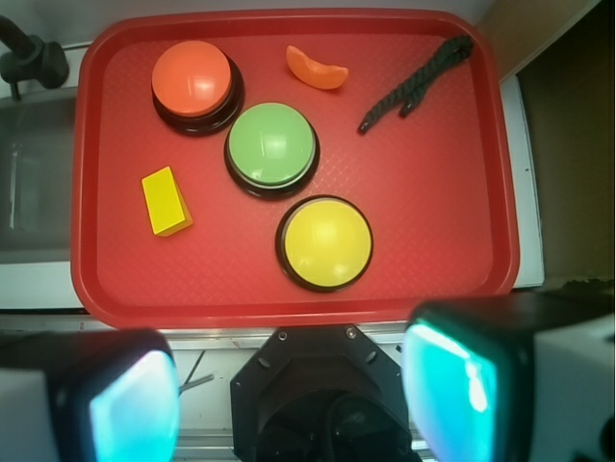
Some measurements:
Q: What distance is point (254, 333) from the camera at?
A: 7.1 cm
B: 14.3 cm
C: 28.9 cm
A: C
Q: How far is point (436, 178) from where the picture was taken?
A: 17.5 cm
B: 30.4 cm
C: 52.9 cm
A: B
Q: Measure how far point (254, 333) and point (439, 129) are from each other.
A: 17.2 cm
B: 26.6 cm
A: B
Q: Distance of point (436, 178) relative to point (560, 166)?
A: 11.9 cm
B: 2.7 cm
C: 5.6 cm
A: A
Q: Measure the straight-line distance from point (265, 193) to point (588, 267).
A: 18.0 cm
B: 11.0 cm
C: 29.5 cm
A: C
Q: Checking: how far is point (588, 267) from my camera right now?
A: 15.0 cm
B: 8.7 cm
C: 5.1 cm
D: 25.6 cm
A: D
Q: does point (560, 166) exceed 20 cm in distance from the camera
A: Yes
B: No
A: A
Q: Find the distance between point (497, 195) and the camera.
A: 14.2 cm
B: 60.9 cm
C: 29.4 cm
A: C
